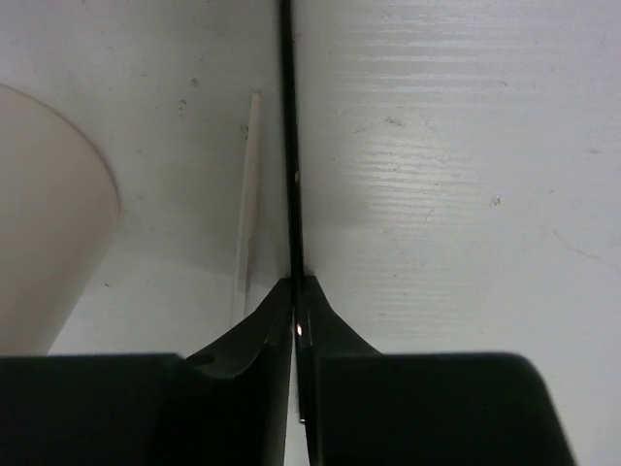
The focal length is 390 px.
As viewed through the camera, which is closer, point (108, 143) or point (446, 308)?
point (108, 143)

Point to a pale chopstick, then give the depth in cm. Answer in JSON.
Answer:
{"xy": [247, 208], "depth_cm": 12.8}

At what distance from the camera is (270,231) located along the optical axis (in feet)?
0.439

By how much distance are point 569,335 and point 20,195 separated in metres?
0.208

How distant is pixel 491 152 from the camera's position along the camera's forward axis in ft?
0.385

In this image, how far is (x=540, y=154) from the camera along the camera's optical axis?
0.118m

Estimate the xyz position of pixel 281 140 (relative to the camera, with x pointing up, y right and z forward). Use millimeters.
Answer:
(28, -9, 113)

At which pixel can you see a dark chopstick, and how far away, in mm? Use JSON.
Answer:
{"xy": [289, 146], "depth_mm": 114}

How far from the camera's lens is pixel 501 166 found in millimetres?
120

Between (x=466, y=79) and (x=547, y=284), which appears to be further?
(x=547, y=284)

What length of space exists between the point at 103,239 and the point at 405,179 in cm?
9.5

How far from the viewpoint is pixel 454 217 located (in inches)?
5.18

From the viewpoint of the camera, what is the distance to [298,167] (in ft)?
0.389

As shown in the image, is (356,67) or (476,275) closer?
(356,67)

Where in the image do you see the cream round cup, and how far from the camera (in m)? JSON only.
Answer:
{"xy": [44, 244], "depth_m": 0.089}

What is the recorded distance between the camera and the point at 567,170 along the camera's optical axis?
12.1 centimetres

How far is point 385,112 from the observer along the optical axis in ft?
0.358

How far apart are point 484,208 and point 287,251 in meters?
0.070

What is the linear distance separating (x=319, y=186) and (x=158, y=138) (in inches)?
1.99

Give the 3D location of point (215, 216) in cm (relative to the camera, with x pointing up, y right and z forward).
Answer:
(0.7, -3.3, 13.0)
